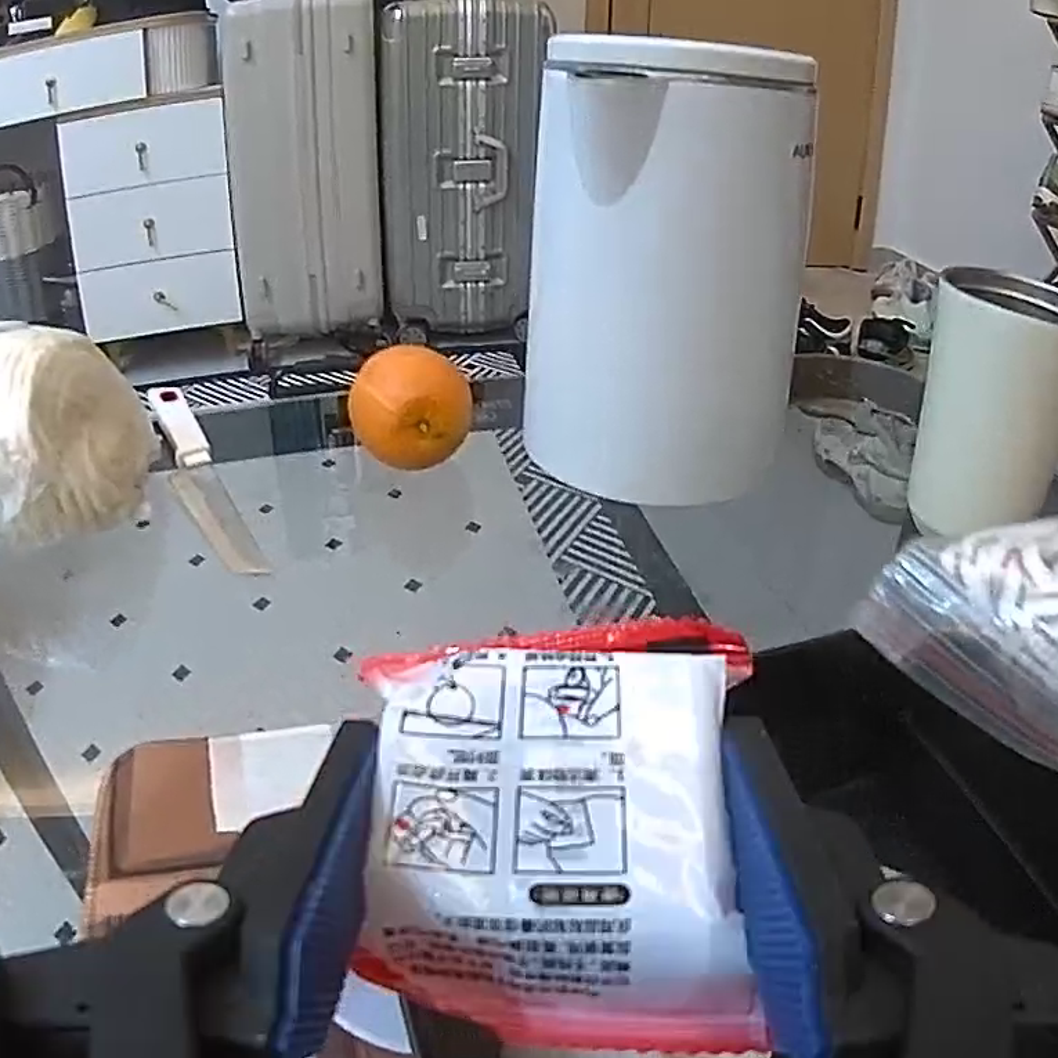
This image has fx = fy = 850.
I'm curious how wide the white bin at [670, 147] is. Reply in plain English. Answer: Edge to edge, the white bin at [670, 147] spans 13.2 cm.
Jaw opening for the orange at [408, 404]? Reply in plain English. Answer: The real width of the orange at [408, 404] is roughly 6.4 cm.
the orange at [408, 404] or the white tumbler at [1015, 347] nearer to camera
Reply in plain English. Answer: Between the orange at [408, 404] and the white tumbler at [1015, 347], the one more in the foreground is the white tumbler.
How far off is the white bin at [670, 147] from the orange at [408, 404]? Reply in plain English. Answer: The distance from the orange at [408, 404] to the white bin at [670, 147] is 17.2 cm.
